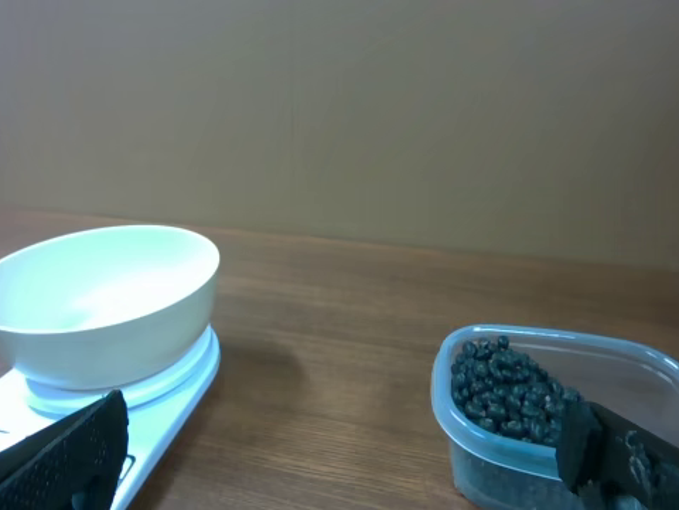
Question: If you were aiming the camera, would you swing it left or right to put the scale at <20, 404> dead centre?
Answer: left

Question: After the wrist spins the camera 180 degrees about its viewing axis, where does the bowl at <89, 306> appear, left or right?
Answer: right

